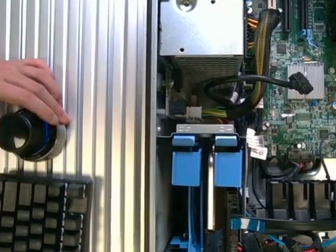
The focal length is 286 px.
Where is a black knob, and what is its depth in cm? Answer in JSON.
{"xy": [29, 135], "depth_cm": 33.6}
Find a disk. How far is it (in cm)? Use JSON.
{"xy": [223, 223], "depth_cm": 22.1}
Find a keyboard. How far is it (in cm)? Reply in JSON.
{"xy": [32, 238], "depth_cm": 34.6}
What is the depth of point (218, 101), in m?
0.336
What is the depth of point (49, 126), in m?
0.358
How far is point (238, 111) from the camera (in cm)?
28.6
